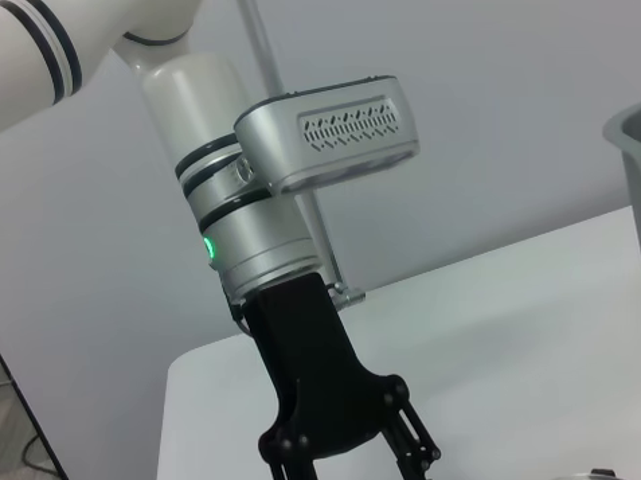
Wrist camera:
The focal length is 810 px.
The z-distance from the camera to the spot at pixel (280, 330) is 42 centimeters.
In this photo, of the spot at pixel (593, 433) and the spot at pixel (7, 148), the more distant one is the spot at pixel (7, 148).
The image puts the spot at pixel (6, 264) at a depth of 80 centimeters.
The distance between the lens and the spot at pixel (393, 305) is 75 centimeters.
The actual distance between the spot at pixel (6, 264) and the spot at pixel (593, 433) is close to 57 centimeters.
